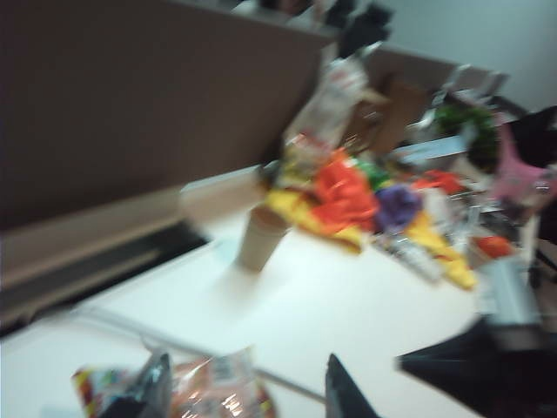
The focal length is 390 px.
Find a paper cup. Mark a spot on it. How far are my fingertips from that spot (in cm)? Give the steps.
Where the fingertips would meet: at (247, 368), depth ~ 9.5 cm
Paper cup: at (267, 226), depth ~ 64.4 cm
Forward = object depth - fingertip depth = 64.4 - 9.5 = 54.9 cm
Right of the fingertips ~ -2.1 cm
Down from the fingertips ~ -1.0 cm
Distance = sqrt(forward**2 + right**2 + down**2) = sqrt(54.9**2 + (-2.1)**2 + (-1.0)**2) = 54.9 cm
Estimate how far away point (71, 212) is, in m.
0.561
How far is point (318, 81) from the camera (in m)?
0.885
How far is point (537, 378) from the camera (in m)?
0.302
